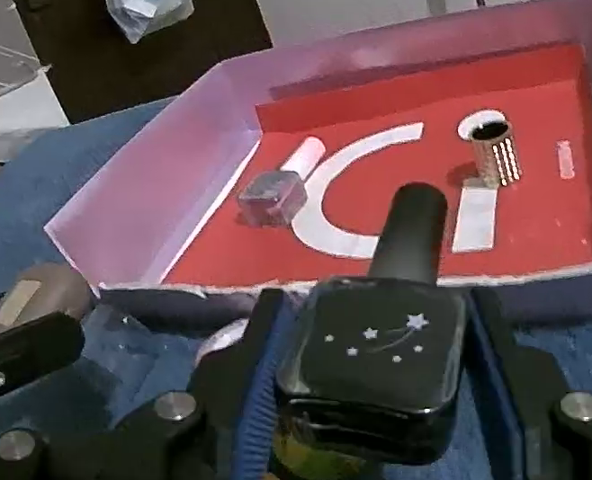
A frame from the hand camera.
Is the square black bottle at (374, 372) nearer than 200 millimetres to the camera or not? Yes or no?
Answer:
yes
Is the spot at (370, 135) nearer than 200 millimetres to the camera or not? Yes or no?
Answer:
no
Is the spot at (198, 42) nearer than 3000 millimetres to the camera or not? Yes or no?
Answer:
yes
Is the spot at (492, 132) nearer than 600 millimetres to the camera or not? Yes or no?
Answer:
yes
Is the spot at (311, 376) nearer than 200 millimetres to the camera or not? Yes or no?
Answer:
yes
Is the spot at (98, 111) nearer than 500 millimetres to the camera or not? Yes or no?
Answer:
no
